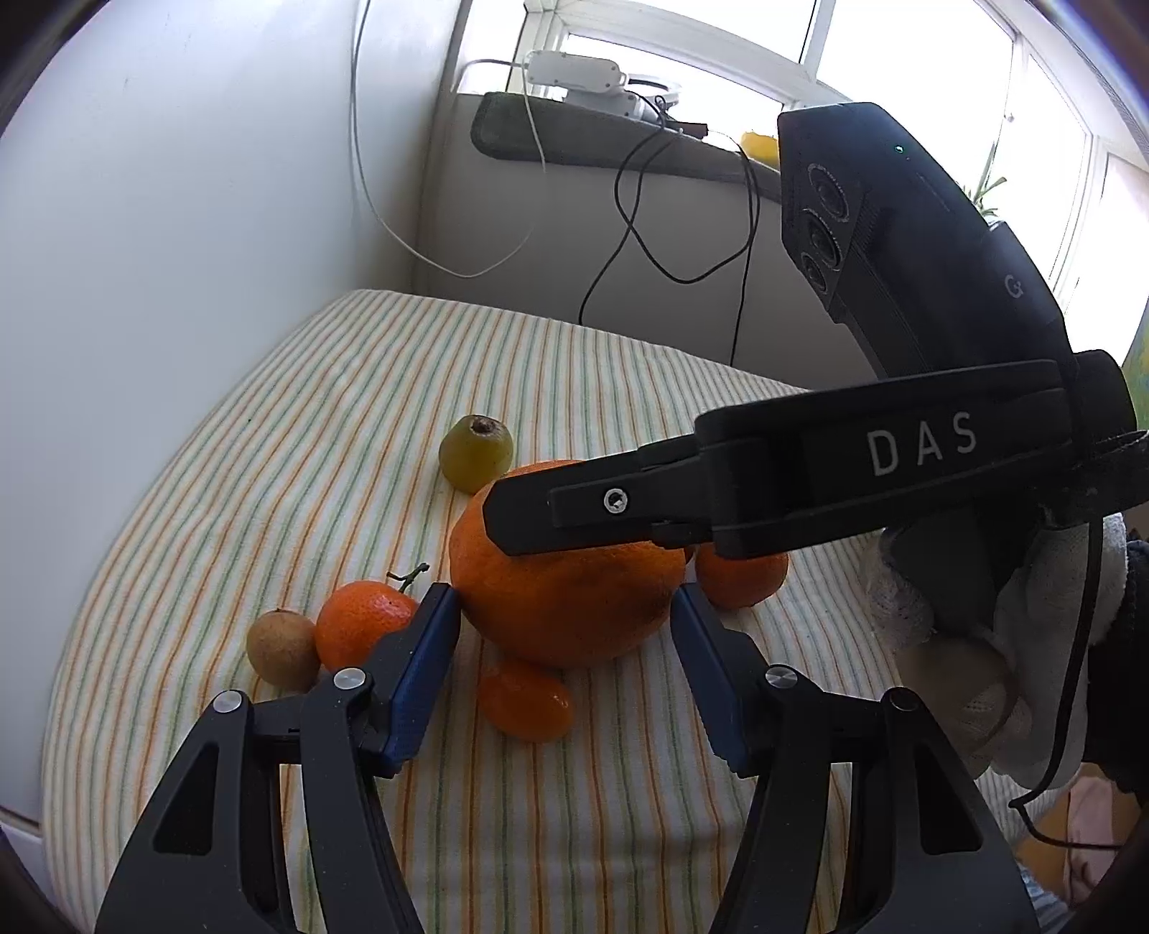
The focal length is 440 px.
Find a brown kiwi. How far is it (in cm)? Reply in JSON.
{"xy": [282, 649], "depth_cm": 9.8}
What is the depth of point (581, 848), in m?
0.094
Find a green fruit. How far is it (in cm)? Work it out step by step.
Location: (476, 453)
Opposite edges: (443, 475), (507, 428)
Span in the image = sqrt((507 - 443)^2 + (475 - 428)^2) = 79 px
True span: about 3.4 cm
Depth = focal length * true span / span in the image = 440 * 3.4 / 79 = 18.9 cm
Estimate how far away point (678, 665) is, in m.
0.146
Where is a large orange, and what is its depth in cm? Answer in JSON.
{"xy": [568, 597], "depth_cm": 10.7}
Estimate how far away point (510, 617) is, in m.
0.109
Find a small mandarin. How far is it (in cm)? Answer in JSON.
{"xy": [526, 701], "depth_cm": 11.2}
